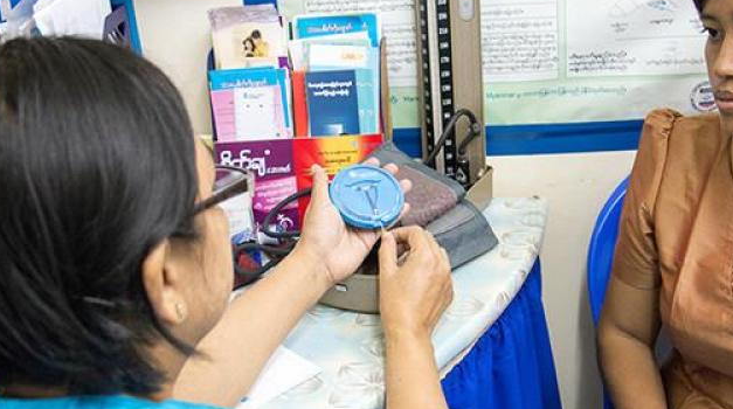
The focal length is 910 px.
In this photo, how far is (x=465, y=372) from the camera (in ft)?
4.02

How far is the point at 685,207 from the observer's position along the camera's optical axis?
1.27 metres

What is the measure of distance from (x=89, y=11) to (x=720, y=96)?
1.02 metres

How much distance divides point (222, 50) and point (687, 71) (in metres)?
0.80

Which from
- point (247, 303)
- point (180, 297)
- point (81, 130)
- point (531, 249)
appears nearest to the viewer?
point (81, 130)

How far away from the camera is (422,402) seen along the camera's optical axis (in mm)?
1008

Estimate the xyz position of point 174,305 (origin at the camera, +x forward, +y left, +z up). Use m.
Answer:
(0.77, 0.16, -0.08)

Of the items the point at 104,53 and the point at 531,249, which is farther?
the point at 531,249

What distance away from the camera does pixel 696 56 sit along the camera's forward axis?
5.05ft

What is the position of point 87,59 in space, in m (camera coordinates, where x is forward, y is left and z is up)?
(0.71, 0.21, 0.11)

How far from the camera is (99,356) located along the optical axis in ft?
2.36

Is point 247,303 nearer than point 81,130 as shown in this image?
No

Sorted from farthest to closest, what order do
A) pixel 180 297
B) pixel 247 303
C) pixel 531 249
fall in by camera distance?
1. pixel 531 249
2. pixel 247 303
3. pixel 180 297

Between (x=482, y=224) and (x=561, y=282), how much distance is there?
0.45 meters

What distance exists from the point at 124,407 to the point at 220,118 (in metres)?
0.83

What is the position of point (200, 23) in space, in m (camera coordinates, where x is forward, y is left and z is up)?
(1.67, 0.30, 0.33)

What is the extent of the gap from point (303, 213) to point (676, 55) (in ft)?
2.28

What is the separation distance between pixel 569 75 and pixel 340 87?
414 millimetres

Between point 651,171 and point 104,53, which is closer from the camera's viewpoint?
point 104,53

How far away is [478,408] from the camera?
1240mm

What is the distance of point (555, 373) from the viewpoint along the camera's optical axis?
1643 millimetres

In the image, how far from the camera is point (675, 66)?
1.55 m

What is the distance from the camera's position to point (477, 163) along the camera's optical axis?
1.58 meters
